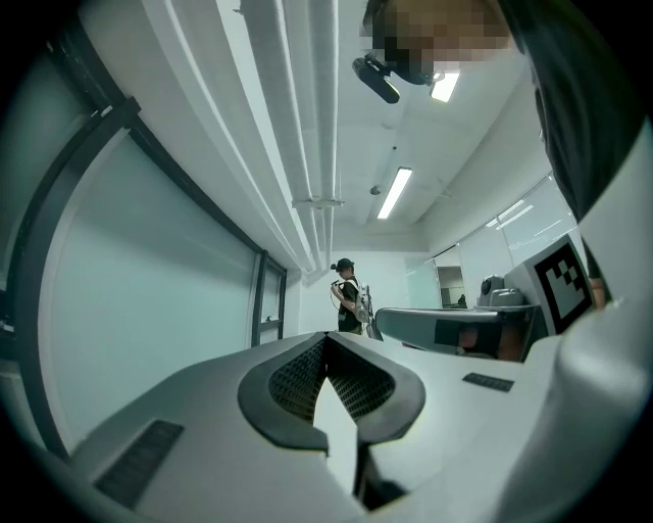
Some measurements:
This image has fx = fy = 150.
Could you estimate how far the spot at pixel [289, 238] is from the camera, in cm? Close to 185.9 cm.
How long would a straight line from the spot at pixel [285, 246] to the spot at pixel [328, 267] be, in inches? Around 68.4 in, point to point.
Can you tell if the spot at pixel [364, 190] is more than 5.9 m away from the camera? no
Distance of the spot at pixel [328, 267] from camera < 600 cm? yes
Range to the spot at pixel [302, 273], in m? Roughly 2.847 m.
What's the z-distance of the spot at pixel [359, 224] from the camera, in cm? The camera is 405.0 cm from the spot at pixel [359, 224].
